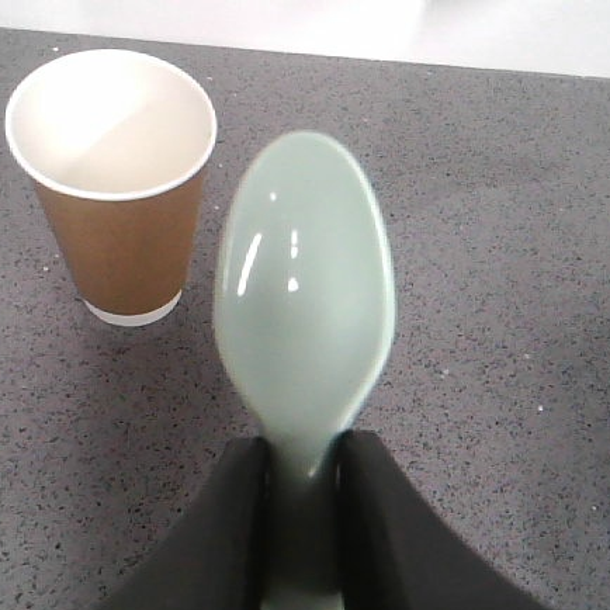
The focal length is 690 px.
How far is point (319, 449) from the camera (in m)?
0.119
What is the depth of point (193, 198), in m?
0.318
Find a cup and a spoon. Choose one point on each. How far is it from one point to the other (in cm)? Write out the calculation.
Cup: pixel (110, 127), depth ≈ 34.2 cm
Spoon: pixel (304, 322), depth ≈ 12.4 cm
Difference across the image ≈ 12.9 cm
Depth difference = 34.2 - 12.4 = 21.8 cm
Straight-line distance = sqrt(difference across the image^2 + depth difference^2) = sqrt(12.9^2 + 21.8^2) = 25.3 cm
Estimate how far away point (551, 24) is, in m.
0.533
